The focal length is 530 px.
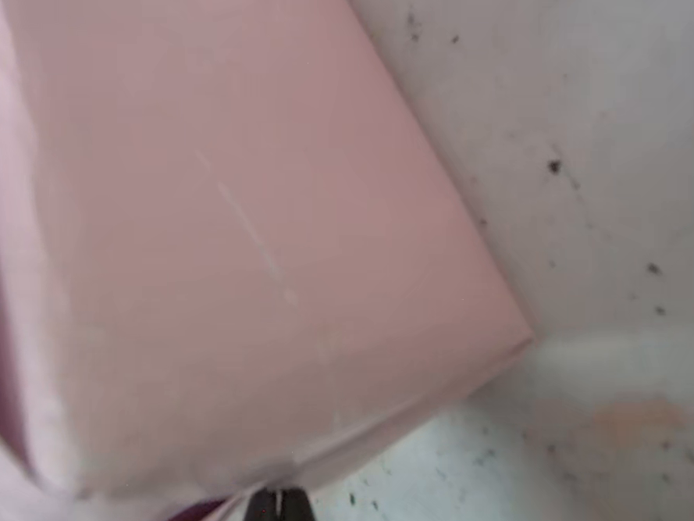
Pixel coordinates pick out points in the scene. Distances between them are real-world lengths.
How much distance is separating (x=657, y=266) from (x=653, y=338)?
10 millimetres

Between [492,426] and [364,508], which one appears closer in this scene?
[492,426]

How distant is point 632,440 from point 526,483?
0.021 metres

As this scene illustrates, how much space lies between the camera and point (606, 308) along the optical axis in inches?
3.52

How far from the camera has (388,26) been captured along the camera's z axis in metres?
0.112

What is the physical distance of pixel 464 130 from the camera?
10.3 centimetres

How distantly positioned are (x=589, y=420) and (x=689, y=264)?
28 mm

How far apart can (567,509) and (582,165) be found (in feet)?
0.177

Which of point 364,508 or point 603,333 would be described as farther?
point 364,508

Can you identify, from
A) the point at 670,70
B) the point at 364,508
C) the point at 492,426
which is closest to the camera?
the point at 670,70

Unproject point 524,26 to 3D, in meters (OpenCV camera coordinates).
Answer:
(0.030, -0.038, 0.093)

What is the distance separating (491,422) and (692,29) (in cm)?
6.9

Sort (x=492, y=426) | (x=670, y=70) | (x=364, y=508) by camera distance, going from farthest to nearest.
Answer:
(x=364, y=508)
(x=492, y=426)
(x=670, y=70)

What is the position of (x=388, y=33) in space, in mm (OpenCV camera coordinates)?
(8, -46, 112)

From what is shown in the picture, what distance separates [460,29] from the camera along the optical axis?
0.100 metres

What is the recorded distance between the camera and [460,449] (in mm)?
112

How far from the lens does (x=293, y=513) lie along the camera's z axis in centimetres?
8.8

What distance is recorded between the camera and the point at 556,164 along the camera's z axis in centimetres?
9.2

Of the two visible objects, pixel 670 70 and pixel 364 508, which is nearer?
pixel 670 70

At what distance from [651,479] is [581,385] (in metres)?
0.015

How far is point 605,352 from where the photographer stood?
0.091 metres

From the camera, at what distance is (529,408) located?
0.101 meters

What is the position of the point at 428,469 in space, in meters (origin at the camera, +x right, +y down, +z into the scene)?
(0.016, 0.041, 0.119)
